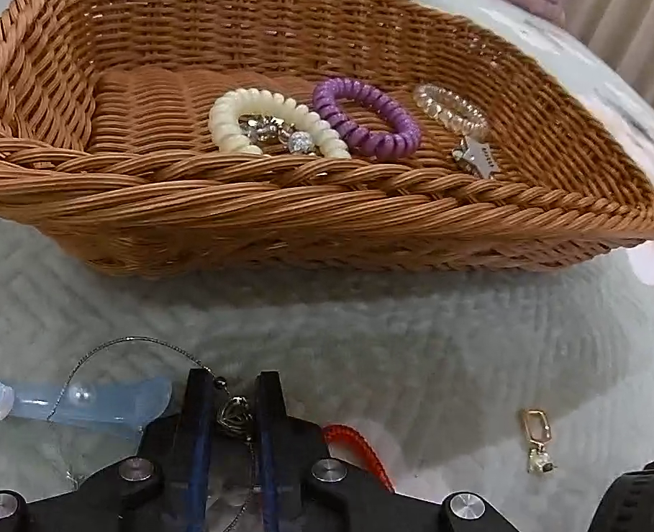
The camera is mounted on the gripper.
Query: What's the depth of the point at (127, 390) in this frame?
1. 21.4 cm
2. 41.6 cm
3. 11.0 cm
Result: 3
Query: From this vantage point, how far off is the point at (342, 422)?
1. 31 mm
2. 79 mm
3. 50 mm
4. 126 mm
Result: 4
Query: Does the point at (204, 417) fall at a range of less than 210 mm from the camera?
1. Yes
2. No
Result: 1
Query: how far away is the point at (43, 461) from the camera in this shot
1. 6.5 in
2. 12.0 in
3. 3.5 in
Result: 3
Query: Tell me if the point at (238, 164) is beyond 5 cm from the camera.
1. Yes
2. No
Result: 1
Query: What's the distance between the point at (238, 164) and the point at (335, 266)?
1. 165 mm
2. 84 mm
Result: 2
